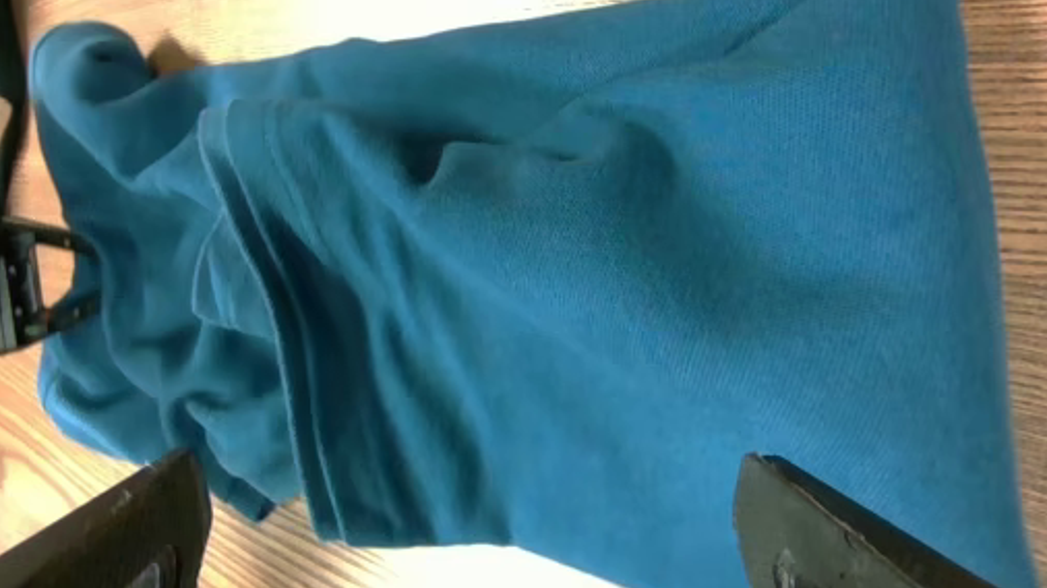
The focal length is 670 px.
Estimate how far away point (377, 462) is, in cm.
25.1
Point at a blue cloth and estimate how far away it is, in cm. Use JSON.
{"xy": [545, 259], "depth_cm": 19.2}
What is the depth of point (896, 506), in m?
0.16
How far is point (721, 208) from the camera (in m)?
0.18
